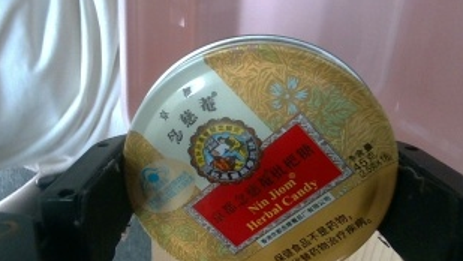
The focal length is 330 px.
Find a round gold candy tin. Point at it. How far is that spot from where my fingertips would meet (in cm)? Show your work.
Where the fingertips would meet: at (244, 159), depth ≈ 11.2 cm
Round gold candy tin: at (261, 152), depth ≈ 7.9 cm
Forward = object depth − fingertip depth = 7.9 − 11.2 = -3.3 cm
Right of the fingertips ≈ 0.2 cm
Down from the fingertips ≈ -0.4 cm
Total distance = √(forward² + right² + down²) = √((-3.3)² + 0.2² + (-0.4)²) = 3.3 cm
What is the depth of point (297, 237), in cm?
8.7
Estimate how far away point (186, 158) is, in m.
0.081
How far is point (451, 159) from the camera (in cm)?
25.4
